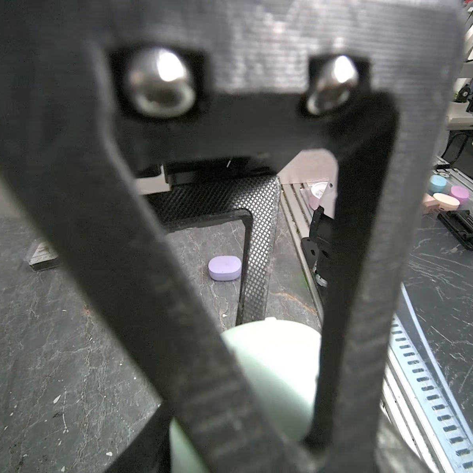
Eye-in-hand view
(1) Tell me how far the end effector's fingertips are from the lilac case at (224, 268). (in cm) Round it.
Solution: The gap between the jaw tips and the lilac case at (224, 268) is about 39 centimeters.
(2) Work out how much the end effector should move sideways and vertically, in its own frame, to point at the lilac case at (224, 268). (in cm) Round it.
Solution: The in-plane displacement from the gripper axis to the lilac case at (224, 268) amounts to 7 centimeters to the left and 19 centimeters down.
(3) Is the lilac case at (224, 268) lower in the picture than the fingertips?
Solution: No.
